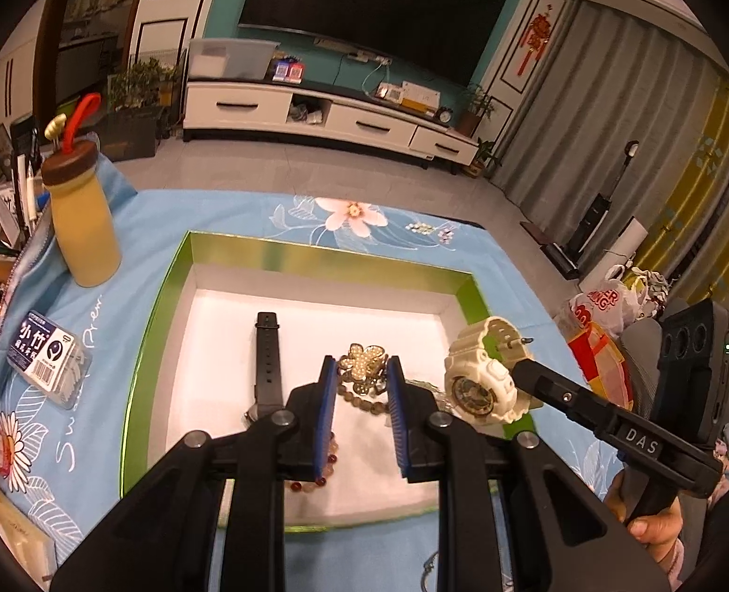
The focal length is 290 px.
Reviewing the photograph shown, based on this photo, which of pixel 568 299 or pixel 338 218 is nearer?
pixel 338 218

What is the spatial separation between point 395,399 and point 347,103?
69.12 inches

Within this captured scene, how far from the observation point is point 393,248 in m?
0.395

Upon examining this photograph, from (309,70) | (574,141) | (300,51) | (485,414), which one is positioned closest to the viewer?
(485,414)

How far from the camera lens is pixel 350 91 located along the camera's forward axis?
1.501m

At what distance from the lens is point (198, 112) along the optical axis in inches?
44.74

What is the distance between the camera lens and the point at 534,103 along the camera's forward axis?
1.809 metres

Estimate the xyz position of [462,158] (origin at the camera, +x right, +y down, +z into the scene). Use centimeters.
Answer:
(76.1, -105.5, 195.7)

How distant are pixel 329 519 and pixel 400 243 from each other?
35.2 centimetres

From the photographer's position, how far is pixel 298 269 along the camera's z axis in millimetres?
247

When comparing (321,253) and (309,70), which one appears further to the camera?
(309,70)

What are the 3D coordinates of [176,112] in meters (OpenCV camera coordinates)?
(-1.103, -1.079, 1.171)

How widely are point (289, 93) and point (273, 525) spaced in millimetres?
1705

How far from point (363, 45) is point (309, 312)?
1887 millimetres

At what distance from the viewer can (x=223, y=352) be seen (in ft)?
0.720

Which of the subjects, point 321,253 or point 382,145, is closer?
point 321,253

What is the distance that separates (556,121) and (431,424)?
2.703 metres

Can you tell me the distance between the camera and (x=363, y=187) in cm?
147.5

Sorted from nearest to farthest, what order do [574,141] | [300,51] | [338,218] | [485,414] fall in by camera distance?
[485,414], [338,218], [300,51], [574,141]

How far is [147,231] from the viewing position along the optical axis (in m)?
0.266

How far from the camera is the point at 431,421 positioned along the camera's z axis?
7.8 centimetres

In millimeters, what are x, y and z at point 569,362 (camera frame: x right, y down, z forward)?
(331, 109, 371)

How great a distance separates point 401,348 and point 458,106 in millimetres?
2322
